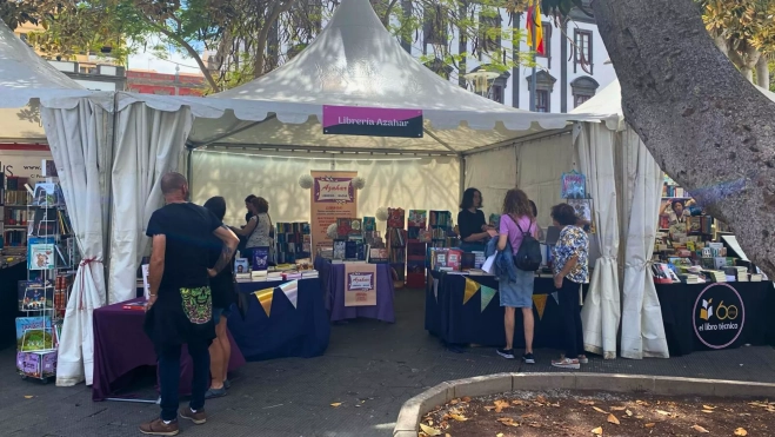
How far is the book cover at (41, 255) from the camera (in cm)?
519.1
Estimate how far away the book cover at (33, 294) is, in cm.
530.5
